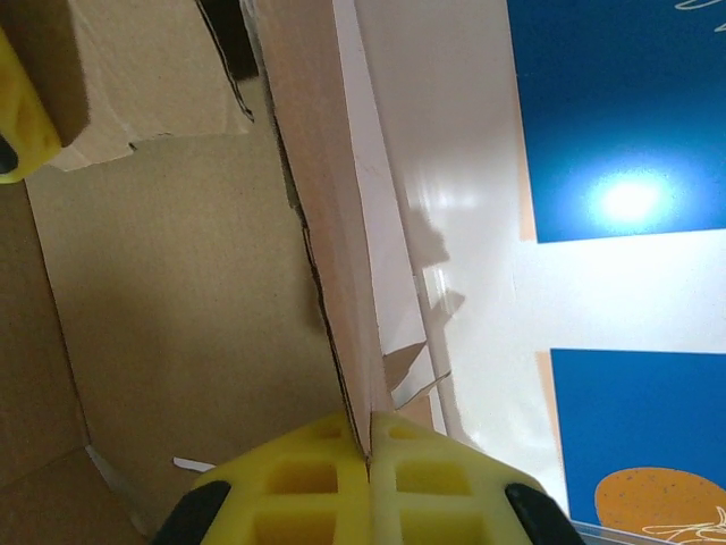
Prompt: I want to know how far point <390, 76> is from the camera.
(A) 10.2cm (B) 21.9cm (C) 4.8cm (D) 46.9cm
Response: D

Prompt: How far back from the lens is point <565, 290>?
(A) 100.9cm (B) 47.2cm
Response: B

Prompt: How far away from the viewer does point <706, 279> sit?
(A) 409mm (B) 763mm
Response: A

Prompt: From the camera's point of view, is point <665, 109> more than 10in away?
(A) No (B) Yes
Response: B

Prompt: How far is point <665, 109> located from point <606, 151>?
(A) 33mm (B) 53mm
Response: B

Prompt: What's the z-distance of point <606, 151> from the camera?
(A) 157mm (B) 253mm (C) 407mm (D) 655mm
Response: C

